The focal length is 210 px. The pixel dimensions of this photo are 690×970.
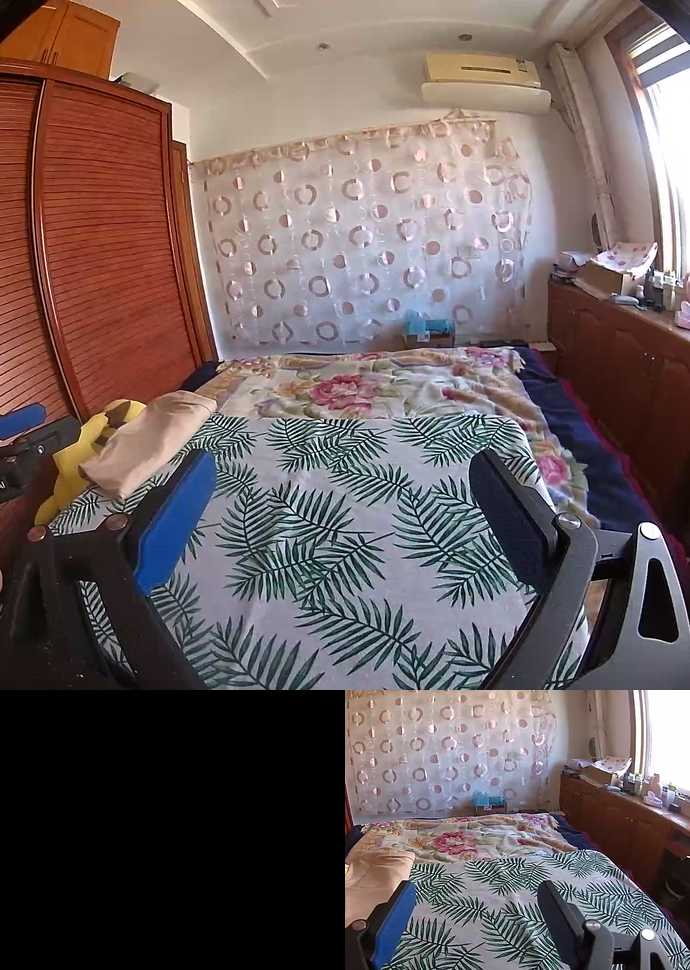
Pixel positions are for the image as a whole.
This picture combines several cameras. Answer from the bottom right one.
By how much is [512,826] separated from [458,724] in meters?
1.098

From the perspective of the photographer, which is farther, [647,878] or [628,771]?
[628,771]

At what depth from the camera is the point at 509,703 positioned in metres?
1.725

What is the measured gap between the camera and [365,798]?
1.568 m

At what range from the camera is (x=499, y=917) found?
0.322 m

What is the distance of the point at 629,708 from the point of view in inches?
58.55

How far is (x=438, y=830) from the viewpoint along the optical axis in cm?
119.2

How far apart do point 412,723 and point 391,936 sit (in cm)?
193.7

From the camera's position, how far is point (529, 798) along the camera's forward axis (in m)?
2.153

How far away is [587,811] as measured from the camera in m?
1.858

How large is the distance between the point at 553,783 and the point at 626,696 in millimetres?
1262

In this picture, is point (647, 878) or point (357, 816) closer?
point (647, 878)

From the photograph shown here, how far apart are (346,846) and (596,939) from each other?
1119 millimetres

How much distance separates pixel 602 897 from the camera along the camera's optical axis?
38.1 cm

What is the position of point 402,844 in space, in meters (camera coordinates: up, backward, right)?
(-0.075, -0.971, -0.607)

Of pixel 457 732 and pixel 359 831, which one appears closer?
pixel 359 831

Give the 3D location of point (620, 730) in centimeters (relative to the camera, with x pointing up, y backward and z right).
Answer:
(95.0, -168.4, 105.9)
